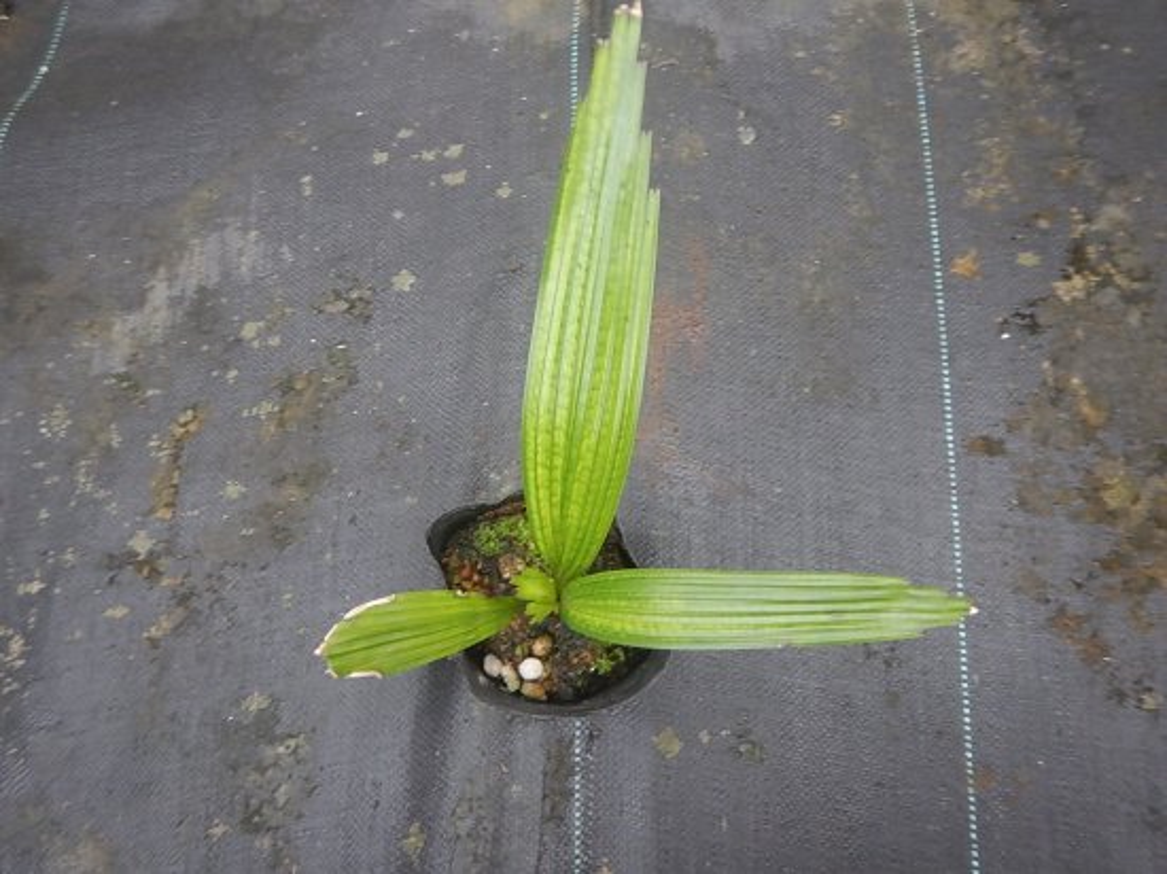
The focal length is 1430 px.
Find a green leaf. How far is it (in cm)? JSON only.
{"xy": [590, 319], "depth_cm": 60.4}
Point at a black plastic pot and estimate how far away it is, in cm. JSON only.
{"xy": [516, 701], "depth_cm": 72.9}
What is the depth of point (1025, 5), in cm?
91.3
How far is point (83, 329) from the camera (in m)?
0.85
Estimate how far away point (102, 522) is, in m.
0.80
